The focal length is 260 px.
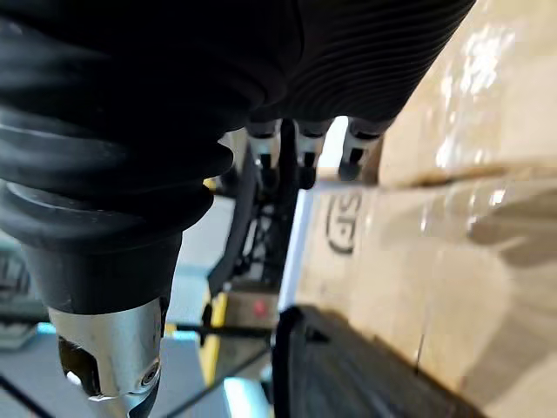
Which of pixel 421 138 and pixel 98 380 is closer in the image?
pixel 98 380

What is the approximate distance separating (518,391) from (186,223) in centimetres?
17.0

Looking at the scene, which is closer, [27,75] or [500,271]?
[27,75]

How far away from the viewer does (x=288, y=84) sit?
0.07 metres

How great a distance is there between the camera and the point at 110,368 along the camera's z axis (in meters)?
0.07

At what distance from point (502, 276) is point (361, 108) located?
0.12 metres

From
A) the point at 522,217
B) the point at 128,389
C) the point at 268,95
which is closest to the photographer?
the point at 268,95

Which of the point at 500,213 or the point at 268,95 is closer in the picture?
the point at 268,95

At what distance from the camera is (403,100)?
0.08m

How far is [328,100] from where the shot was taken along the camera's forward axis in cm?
7.5

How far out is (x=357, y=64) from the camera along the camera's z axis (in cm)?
6.2

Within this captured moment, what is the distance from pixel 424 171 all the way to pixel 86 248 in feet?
0.65

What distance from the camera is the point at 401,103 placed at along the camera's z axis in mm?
81

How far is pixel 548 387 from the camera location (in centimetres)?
11.5

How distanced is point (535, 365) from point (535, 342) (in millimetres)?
11

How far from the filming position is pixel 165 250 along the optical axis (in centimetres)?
6.7

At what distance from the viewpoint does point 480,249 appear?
5.70 inches

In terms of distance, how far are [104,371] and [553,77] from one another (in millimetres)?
215

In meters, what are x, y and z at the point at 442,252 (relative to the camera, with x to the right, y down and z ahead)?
(0.106, 0.020, 0.166)

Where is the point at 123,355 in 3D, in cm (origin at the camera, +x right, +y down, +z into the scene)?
(-4.3, 3.8, 7.4)

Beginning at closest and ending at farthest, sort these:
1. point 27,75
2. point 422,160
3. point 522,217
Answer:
1. point 27,75
2. point 522,217
3. point 422,160

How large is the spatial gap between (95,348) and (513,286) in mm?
176

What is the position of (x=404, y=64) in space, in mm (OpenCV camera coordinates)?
(32, -38, 64)
